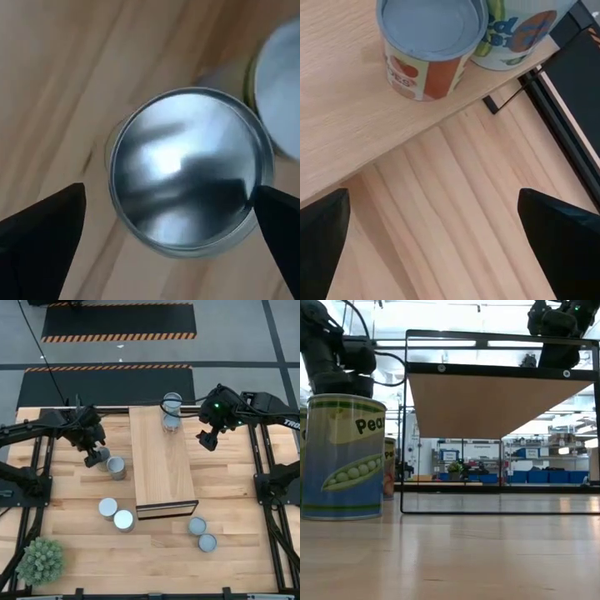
Prompt: by how far is the can @ [427, 50] above or below the gripper axis in the wrist cam image
Give it in millimeters. Format: JSON Use signs: + is up.
Response: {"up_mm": 56}

Prompt: Would a 100 millimeters advance of the TCP along its approach vector fall short of the can @ [427, 50]? Format: JSON
Response: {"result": false}

